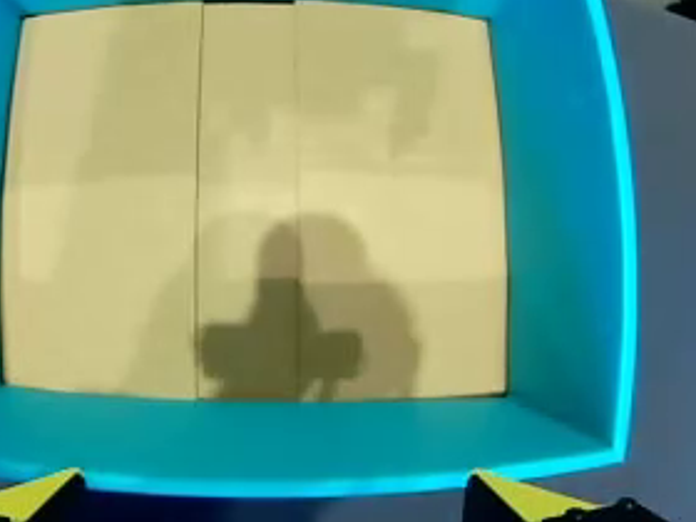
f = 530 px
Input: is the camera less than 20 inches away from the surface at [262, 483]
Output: Yes.
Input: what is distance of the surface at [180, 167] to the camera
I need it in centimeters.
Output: Approximately 33.0 centimeters.
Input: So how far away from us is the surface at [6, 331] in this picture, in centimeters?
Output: Approximately 30.8 centimeters.
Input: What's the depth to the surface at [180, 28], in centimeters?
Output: Approximately 33.2 centimeters.
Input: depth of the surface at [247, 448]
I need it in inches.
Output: Approximately 9.3 inches.
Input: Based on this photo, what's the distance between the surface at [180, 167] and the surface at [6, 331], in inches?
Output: Approximately 6.7 inches.
